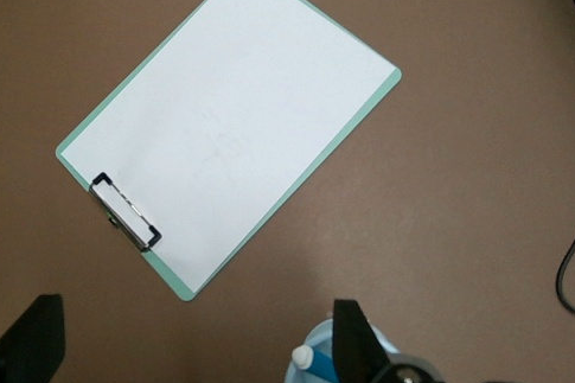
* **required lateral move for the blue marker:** Right
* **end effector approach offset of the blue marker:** 4.8 inches
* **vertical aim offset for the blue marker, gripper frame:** Down by 3.8 inches
